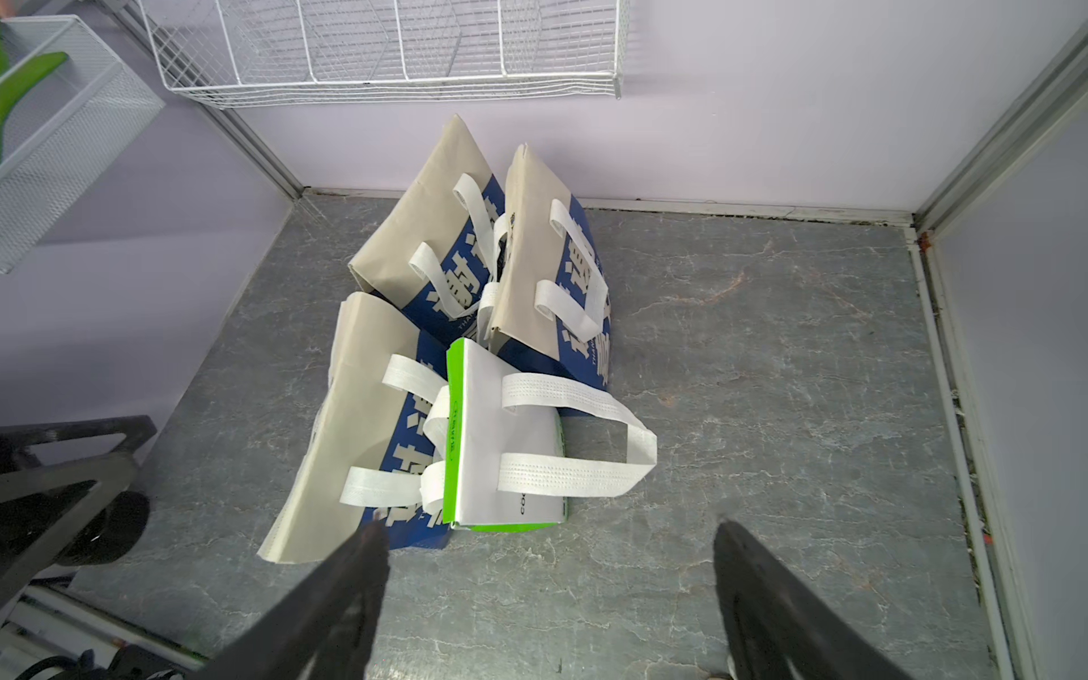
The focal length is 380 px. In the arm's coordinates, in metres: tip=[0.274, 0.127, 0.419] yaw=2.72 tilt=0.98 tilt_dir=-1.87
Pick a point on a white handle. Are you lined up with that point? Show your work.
White handle: pixel (545, 475)
Going straight down, the gripper lands at: (606, 556)
Gap right in the picture: about -0.032 m
Gap up in the picture: about 0.046 m
Picture right, in the arm's axes = (cos(yaw), sin(yaw)) = (cos(2.72), sin(2.72)) = (-0.912, 0.409)
Picture up, in the arm's axes = (-sin(yaw), cos(yaw)) = (-0.409, -0.912)
Move = gap right * picture right + gap up * picture up = -0.032 * (-0.912, 0.409) + 0.046 * (-0.409, -0.912) = (0.010, -0.055) m
New position = tip + move = (0.274, 0.127) + (0.010, -0.055) = (0.284, 0.072) m
Distance to move = sqrt(0.010^2 + (-0.055)^2) = 0.056 m
Lined up (within 0.02 m)? 0.056 >= 0.02, so no
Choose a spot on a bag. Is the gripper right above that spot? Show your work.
Bag: pixel (425, 263)
Going straight down, the gripper lands at: (606, 556)
Gap right in the picture: about -0.166 m
Gap up in the picture: about 0.251 m
Picture right, in the arm's axes = (cos(yaw), sin(yaw)) = (cos(2.72), sin(2.72)) = (-0.912, 0.409)
Picture up, in the arm's axes = (-sin(yaw), cos(yaw)) = (-0.409, -0.912)
Move = gap right * picture right + gap up * picture up = -0.166 * (-0.912, 0.409) + 0.251 * (-0.409, -0.912) = (0.049, -0.297) m
New position = tip + move = (0.274, 0.127) + (0.049, -0.297) = (0.323, -0.170) m
Distance to move = sqrt(0.049^2 + (-0.297)^2) = 0.301 m
Lined up (within 0.02 m)? 0.301 >= 0.02, so no
